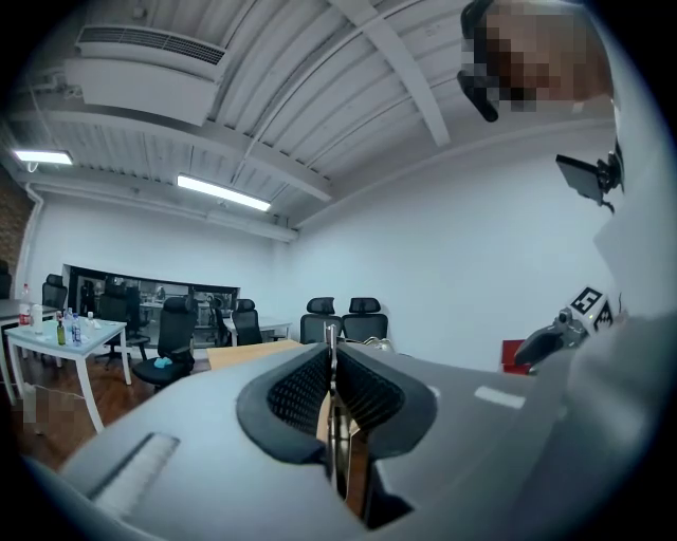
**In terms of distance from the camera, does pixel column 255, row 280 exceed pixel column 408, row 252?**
Yep

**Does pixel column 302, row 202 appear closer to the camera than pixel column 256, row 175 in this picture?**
Nope

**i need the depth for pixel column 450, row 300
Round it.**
Pixel column 450, row 300 lies at roughly 116 centimetres from the camera.

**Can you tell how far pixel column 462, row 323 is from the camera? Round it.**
The depth at pixel column 462, row 323 is 106 centimetres.

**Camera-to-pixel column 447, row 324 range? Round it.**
Pixel column 447, row 324 sits 114 centimetres from the camera.

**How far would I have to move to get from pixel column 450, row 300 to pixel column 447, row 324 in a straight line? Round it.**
In the real scene, pixel column 450, row 300 and pixel column 447, row 324 are separated by 21 centimetres, point to point.

